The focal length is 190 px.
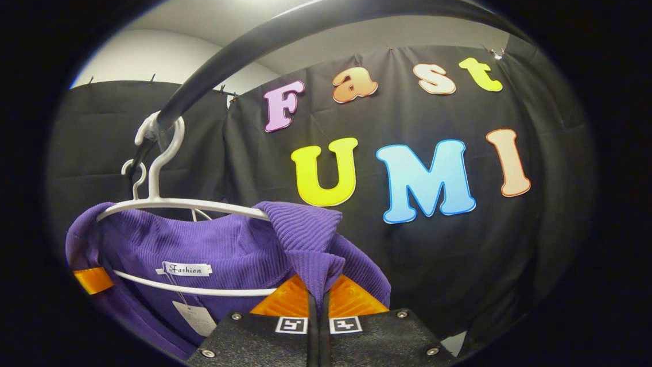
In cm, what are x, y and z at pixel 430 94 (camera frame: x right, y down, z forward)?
(52.2, -49.4, 69.7)

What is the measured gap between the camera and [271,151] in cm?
101.3

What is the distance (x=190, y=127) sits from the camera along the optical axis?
3.101 ft

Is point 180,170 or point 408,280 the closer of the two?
point 408,280

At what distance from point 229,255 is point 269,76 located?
94.91 inches

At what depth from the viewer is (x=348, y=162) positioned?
864 millimetres

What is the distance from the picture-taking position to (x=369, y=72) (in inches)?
32.35

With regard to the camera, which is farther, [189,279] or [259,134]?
[259,134]

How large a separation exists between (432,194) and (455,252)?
11.44 inches

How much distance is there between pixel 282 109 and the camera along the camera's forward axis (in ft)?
3.344

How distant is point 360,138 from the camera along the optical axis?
0.855 m

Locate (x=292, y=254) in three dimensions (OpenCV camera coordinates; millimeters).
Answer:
(-23, 56, 118)

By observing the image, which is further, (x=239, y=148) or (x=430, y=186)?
(x=239, y=148)

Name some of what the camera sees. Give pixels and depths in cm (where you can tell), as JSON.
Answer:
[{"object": "white hanger", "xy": [179, 205]}, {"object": "black rail", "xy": [294, 35]}, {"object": "sweater", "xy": [220, 248], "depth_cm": 16.0}]

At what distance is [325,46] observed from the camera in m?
1.648

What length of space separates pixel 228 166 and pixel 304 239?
1.088 metres

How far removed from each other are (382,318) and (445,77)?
1.099 m

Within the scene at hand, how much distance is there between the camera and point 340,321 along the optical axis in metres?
0.065
